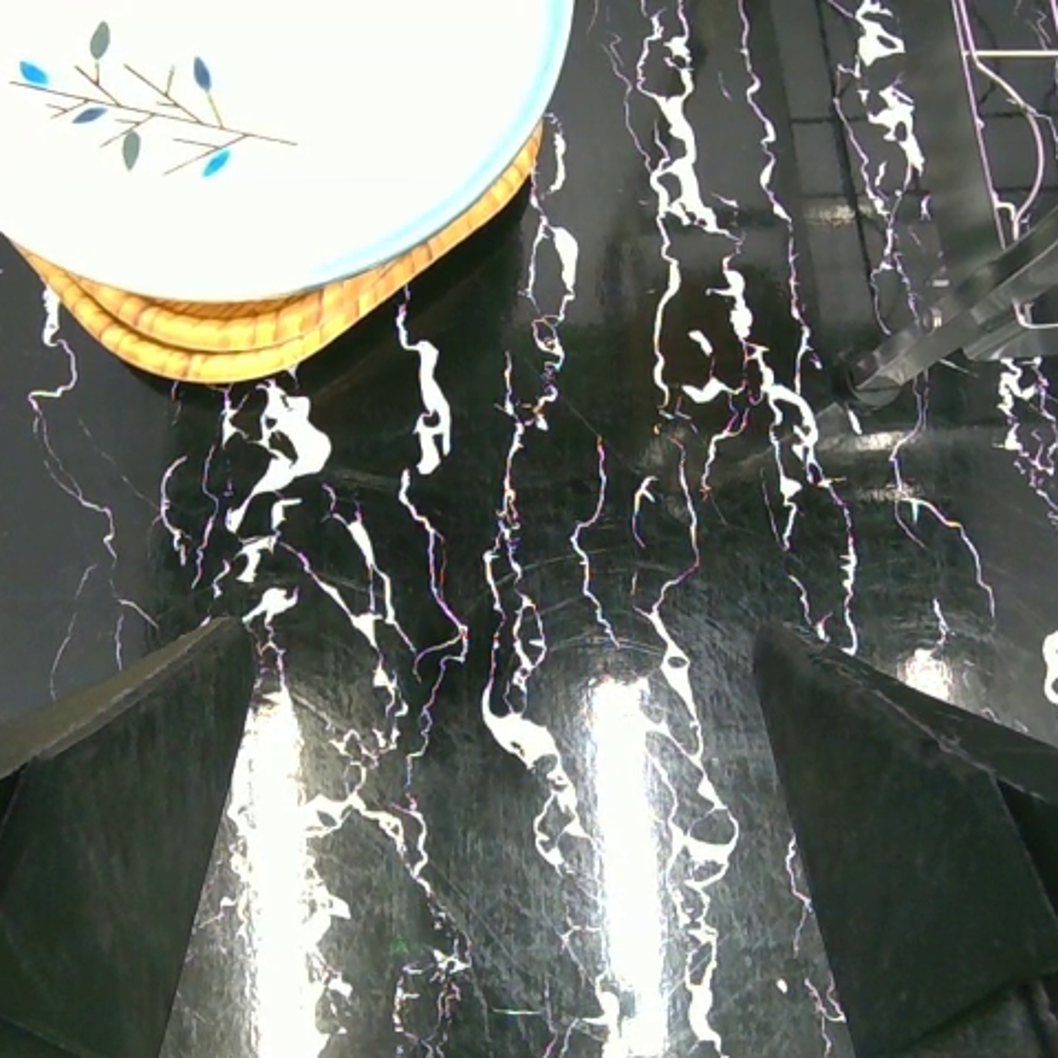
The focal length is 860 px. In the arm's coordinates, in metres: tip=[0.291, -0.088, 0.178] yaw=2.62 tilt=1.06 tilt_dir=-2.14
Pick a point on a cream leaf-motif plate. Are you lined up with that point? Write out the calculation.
Cream leaf-motif plate: at (173, 148)
Going straight down, the gripper lands at: (473, 676)
Offset right in the picture ≈ -0.098 m
Offset up in the picture ≈ 0.152 m
Picture right, in the arm's axes = (cos(yaw), sin(yaw)) = (cos(2.62), sin(2.62)) = (-0.867, 0.498)
Picture up, in the arm's axes = (-sin(yaw), cos(yaw)) = (-0.498, -0.867)
Move = offset right × picture right + offset up × picture up = -0.098 × (-0.867, 0.498) + 0.152 × (-0.498, -0.867) = (0.009, -0.181) m
Goal = tip + move = (0.291, -0.088) + (0.009, -0.181) = (0.300, -0.269) m
Length of the move = √(0.009² + (-0.181)²) = 0.181 m
Lined up (within 0.02 m)? 0.181 ≥ 0.02, so no
